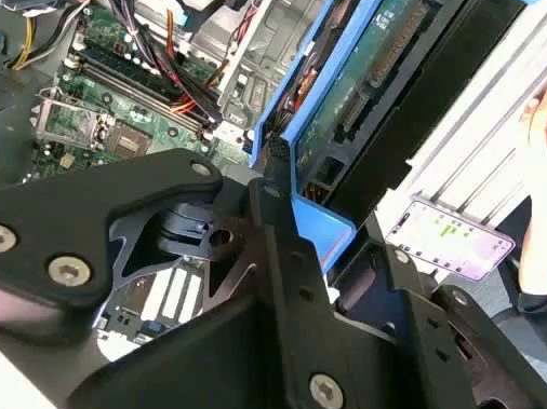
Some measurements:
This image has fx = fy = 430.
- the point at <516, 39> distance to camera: 16.9 inches
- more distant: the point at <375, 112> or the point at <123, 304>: The point at <123, 304>
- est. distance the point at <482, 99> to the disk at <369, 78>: 15.7 inches
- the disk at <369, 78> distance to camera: 4.8 inches
